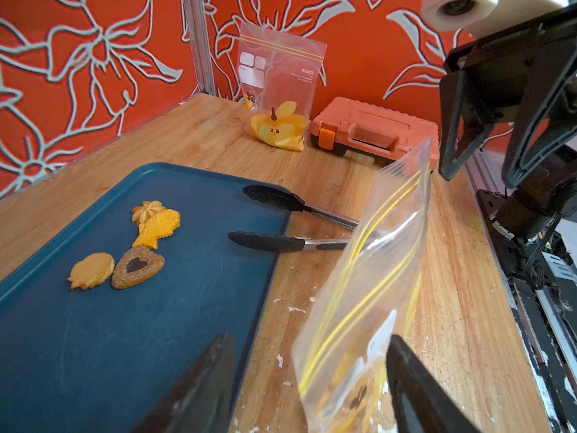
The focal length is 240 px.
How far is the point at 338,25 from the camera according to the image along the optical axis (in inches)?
21.96

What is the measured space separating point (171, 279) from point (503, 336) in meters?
0.398

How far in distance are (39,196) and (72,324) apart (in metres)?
0.234

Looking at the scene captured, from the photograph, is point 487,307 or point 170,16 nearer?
point 487,307

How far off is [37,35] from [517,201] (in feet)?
2.534

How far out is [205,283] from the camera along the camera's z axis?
0.986ft

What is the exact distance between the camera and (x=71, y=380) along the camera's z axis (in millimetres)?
233

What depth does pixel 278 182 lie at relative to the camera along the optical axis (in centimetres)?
45.0

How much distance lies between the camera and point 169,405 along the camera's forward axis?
0.068 meters

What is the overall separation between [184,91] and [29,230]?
495 millimetres

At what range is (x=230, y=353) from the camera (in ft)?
0.337

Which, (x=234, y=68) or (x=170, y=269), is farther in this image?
(x=234, y=68)

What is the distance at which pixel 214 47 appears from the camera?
69.7 cm

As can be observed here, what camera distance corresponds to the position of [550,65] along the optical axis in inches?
5.53

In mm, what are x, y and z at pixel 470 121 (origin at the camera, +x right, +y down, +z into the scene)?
(169, -83, 208)

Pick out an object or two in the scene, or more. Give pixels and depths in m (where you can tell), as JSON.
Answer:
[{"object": "table", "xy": [458, 300], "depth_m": 0.297}, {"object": "resealable bag", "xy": [366, 280]}, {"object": "blue tray", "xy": [73, 356], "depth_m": 0.246}]

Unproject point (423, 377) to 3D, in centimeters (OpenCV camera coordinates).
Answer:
(4.0, 4.5, 7.0)

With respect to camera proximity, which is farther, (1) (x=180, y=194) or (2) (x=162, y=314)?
(1) (x=180, y=194)
